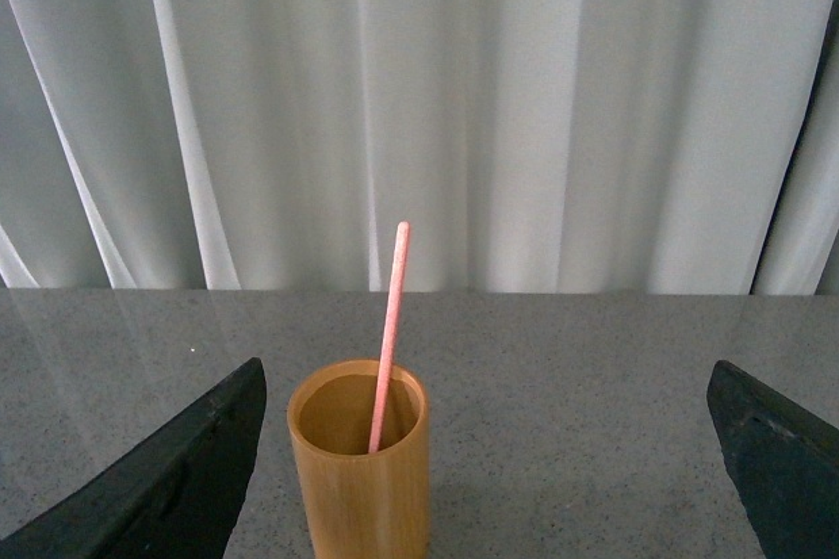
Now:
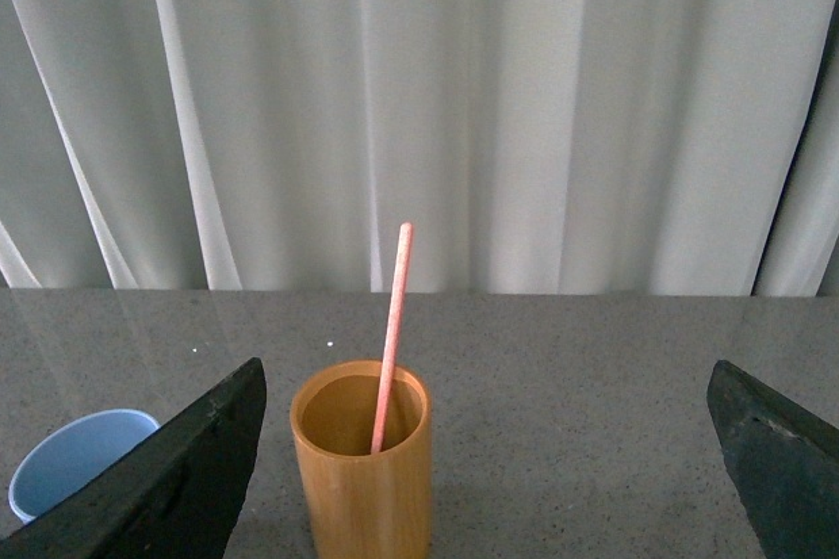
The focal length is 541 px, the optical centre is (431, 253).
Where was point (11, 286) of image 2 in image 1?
[9, 286]
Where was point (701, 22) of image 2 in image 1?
[699, 20]
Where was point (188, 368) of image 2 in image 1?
[187, 368]
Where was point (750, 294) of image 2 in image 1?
[749, 293]
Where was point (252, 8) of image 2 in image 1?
[249, 8]
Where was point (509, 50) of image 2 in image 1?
[507, 49]
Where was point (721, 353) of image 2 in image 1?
[720, 352]
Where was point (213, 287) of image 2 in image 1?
[211, 287]
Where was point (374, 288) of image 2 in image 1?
[372, 288]
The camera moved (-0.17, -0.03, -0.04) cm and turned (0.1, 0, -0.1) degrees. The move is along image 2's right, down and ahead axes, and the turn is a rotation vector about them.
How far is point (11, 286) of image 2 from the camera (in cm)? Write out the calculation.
Match in image 1: (9, 286)
Lens distortion: small
Corrected for the turn = (9, 286) rotated by (-0.1, 0, 0.1) degrees = (9, 286)
Shift in x = 9 - 11 = -2 px, too small to triangulate
Depth by eye ~ 68.6 cm
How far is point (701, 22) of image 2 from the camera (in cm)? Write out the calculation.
Match in image 1: (699, 20)
Lens distortion: small
Corrected for the turn = (699, 20) rotated by (-0.1, 0, 0.1) degrees = (699, 22)
Shift in x = 699 - 701 = -2 px, too small to triangulate
Depth by eye ~ 50.4 cm
